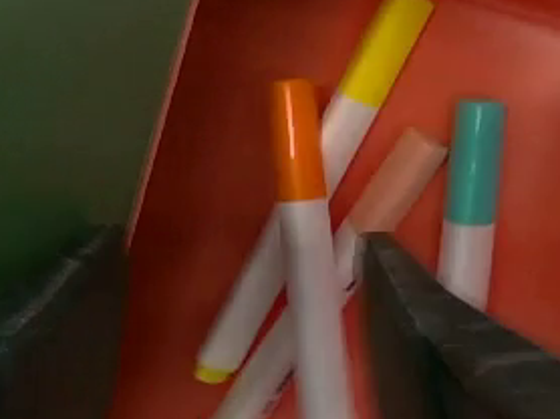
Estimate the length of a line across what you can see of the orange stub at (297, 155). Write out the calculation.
Real size ≈ 3.0 cm
Opposite edges: (292, 79), (301, 199)
Apparent size = √((301 - 292)² + (199 - 79)²) = 120 px
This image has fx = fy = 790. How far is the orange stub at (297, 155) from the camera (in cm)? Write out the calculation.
Distance = focal length · real size / apparent size = 790 · 3.0 / 120 = 19.8 cm
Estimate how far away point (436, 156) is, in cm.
19.6
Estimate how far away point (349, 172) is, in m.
0.210
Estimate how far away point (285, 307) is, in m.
0.220
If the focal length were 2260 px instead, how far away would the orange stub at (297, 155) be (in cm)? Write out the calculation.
Distance = focal length · real size / apparent size = 2260 · 3.0 / 120 = 56.5 cm
